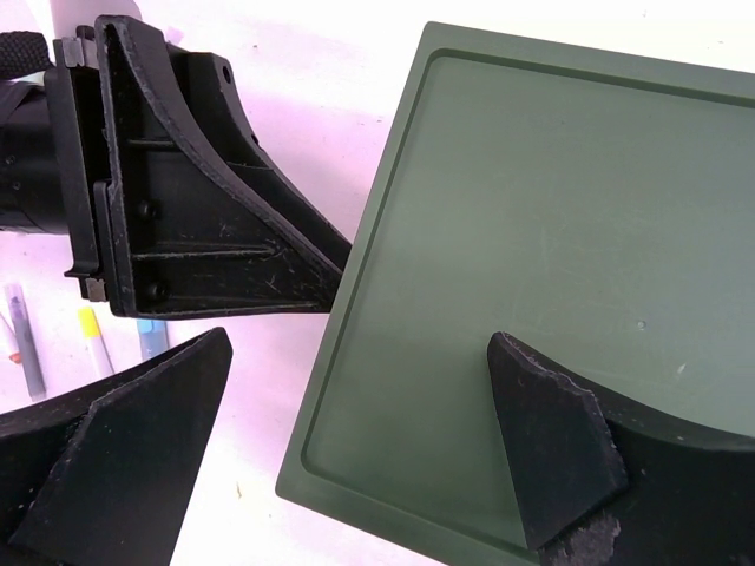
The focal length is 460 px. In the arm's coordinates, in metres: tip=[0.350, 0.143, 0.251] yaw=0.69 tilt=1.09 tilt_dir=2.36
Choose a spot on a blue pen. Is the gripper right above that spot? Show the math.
Blue pen: pixel (153, 330)
Going straight down, the gripper lands at: (368, 345)
Offset right in the image ≈ -0.242 m
Offset up in the image ≈ 0.032 m
Image right, in the arm's axes = (cos(yaw), sin(yaw)) = (cos(0.69), sin(0.69)) = (0.771, 0.637)
Image up, in the arm's axes = (-sin(yaw), cos(yaw)) = (-0.637, 0.771)
Move = offset right × image right + offset up × image up = -0.242 × (0.771, 0.637) + 0.032 × (-0.637, 0.771) = (-0.207, -0.129) m
Goal = tip + move = (0.350, 0.143) + (-0.207, -0.129) = (0.143, 0.014) m
Length of the move = √((-0.207)² + (-0.129)²) = 0.244 m
Lined up (within 0.02 m)? 0.244 ≥ 0.02, so no
